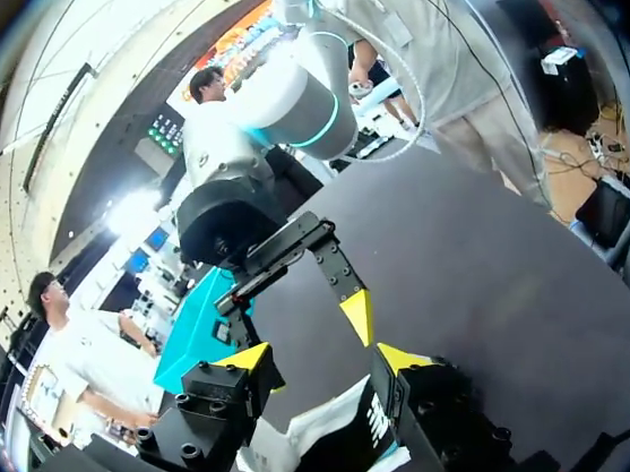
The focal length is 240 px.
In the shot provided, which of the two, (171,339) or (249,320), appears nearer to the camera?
(249,320)

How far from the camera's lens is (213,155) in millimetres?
231

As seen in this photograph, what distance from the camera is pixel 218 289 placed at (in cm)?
59.8

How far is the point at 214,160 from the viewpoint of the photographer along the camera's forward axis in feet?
0.745

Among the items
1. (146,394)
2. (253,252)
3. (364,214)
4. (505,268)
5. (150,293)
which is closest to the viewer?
(253,252)

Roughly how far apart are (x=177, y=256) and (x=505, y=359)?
20.984 ft

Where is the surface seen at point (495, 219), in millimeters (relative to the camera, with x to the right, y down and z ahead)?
(262, -30, 275)

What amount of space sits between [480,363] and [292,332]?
35.4cm

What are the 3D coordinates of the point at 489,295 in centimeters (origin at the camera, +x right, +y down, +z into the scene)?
(20.3, 6.6, 21.9)

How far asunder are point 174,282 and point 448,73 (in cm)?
620.6

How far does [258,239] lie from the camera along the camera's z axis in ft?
0.635

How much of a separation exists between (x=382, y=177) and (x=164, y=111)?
682.3cm

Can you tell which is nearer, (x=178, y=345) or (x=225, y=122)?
(x=225, y=122)

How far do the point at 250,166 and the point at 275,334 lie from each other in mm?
380

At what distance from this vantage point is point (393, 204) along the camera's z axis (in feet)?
1.641

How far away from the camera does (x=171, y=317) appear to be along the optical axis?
4.812m

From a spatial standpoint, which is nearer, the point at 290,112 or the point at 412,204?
the point at 290,112

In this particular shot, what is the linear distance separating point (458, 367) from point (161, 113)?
23.774 feet

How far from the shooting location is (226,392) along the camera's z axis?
6.6 cm

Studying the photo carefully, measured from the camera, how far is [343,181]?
816mm

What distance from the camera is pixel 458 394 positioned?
59 mm

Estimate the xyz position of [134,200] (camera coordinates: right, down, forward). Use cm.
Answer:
(-499.8, -107.4, 519.4)

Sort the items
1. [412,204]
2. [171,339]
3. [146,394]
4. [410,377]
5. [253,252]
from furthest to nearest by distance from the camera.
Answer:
[146,394] → [171,339] → [412,204] → [253,252] → [410,377]
